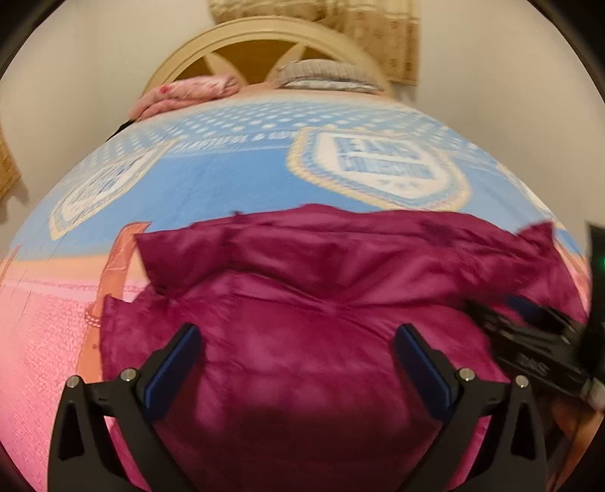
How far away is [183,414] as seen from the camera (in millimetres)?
76

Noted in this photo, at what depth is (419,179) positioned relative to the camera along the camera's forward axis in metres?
0.318

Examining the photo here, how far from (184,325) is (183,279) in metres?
0.043

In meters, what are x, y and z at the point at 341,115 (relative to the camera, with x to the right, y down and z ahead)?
(0.133, -0.408, 0.564)

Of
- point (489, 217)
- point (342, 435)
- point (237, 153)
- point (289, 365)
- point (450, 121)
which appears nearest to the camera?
point (342, 435)

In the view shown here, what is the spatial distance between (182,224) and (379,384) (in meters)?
0.241

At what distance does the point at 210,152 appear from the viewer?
0.377 metres

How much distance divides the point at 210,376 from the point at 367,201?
0.253m

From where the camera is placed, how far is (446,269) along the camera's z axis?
0.120 m

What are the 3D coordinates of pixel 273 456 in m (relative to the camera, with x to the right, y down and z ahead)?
(-0.009, 0.082, 0.070)

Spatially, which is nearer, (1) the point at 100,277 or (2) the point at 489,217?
(1) the point at 100,277

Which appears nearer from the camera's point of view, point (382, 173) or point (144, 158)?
point (382, 173)

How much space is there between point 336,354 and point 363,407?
28mm

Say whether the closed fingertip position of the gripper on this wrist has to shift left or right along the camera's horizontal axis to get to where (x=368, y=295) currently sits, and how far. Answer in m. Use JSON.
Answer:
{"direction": "right", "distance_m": 0.040}

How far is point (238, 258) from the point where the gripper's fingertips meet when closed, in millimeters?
48

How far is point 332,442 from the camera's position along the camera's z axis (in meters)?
0.072

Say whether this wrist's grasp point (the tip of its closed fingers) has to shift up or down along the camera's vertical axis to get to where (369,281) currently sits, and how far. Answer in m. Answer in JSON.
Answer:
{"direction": "up", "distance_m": 0.022}

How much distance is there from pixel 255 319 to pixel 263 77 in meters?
1.620

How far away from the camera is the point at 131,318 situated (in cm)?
11.3

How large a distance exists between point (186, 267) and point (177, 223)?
5.41 inches

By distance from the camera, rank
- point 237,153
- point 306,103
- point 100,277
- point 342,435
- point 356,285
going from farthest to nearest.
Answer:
point 306,103 → point 237,153 → point 100,277 → point 356,285 → point 342,435

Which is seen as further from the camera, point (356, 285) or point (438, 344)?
point (356, 285)

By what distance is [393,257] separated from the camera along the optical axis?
12.6cm

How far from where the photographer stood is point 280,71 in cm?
103.1

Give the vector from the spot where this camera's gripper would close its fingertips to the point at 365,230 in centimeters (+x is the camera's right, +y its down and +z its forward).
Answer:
(4.4, -5.2, 0.9)

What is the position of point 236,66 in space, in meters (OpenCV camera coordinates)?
(-0.380, -1.247, 1.082)

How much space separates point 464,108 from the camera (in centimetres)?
116.9
